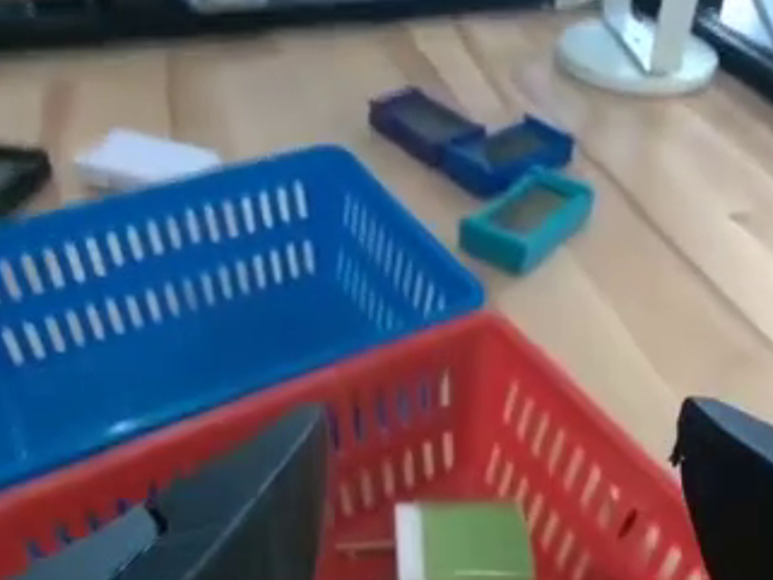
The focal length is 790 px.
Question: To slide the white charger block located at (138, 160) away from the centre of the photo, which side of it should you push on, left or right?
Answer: right

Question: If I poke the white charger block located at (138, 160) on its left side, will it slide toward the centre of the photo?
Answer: yes

